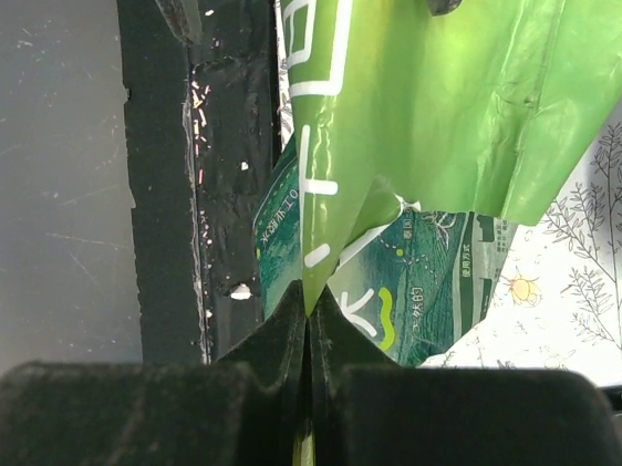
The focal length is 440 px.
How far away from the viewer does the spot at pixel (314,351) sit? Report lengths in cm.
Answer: 8.7 centimetres or so.
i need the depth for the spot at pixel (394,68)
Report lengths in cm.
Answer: Roughly 11.2 centimetres.
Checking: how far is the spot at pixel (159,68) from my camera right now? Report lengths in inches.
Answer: It's about 12.6 inches away.
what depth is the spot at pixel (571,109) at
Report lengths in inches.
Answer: Looks like 5.2 inches.
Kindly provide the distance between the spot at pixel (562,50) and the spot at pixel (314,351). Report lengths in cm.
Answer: I get 11.5 centimetres.
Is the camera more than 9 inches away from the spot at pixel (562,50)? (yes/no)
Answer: no
